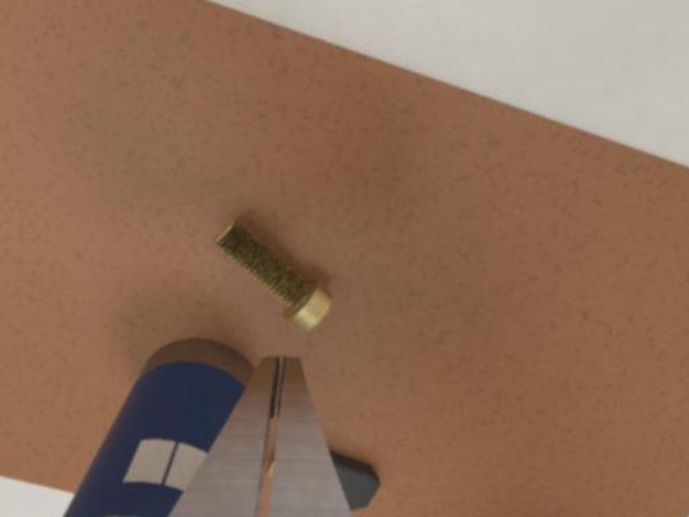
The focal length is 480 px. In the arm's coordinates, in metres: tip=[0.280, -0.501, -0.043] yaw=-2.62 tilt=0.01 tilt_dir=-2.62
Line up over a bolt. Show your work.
Bolt: pixel (276, 278)
Going straight down, the gripper lands at: (288, 292)
Gap right in the image ≈ -0.005 m
Gap up in the image ≈ 0.006 m
Image right, in the arm's axes = (cos(yaw), sin(yaw)) = (cos(-2.62), sin(-2.62)) = (-0.867, -0.498)
Image up, in the arm's axes = (-sin(yaw), cos(yaw)) = (0.498, -0.867)
Move = gap right · image right + gap up · image up = -0.005 · (-0.867, -0.498) + 0.006 · (0.498, -0.867) = (0.007, -0.003) m
Target = tip + move = (0.280, -0.501) + (0.007, -0.003) = (0.287, -0.504) m
Distance to move = √(0.007² + (-0.003)²) = 0.008 m
Lined up before the move (within 0.02 m)? 0.008 < 0.02, so yes
